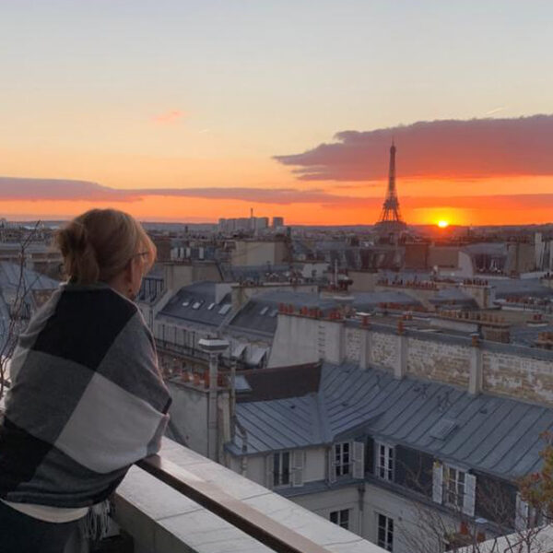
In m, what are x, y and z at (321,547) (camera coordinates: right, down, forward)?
(0.14, 0.84, 2.31)

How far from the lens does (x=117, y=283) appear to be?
8.63 ft

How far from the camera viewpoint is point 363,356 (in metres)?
19.4

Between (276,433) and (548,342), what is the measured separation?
21.2 feet

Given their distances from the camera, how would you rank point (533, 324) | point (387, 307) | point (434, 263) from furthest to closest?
point (434, 263), point (387, 307), point (533, 324)

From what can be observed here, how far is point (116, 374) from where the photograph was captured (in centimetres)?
251

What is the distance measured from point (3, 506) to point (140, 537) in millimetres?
703

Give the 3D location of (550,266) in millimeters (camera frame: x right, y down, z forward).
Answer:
(23166, -818, 63344)

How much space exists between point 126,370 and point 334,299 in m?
24.2

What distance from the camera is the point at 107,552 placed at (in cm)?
321

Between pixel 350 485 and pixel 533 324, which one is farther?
pixel 533 324

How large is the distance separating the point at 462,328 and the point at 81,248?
63.9ft

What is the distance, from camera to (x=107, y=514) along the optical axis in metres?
3.18

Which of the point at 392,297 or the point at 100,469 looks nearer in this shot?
the point at 100,469

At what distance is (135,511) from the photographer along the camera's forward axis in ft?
10.0

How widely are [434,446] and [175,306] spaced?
23.3 m

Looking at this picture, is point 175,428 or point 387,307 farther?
point 387,307

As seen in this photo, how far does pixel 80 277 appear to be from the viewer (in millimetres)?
2580

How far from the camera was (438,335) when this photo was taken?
57.2 feet

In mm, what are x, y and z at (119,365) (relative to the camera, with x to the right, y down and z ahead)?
(-527, 298, 2514)

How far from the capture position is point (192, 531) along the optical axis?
2770mm

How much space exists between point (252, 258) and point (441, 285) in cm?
1671

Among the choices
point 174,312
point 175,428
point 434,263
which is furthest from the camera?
point 434,263
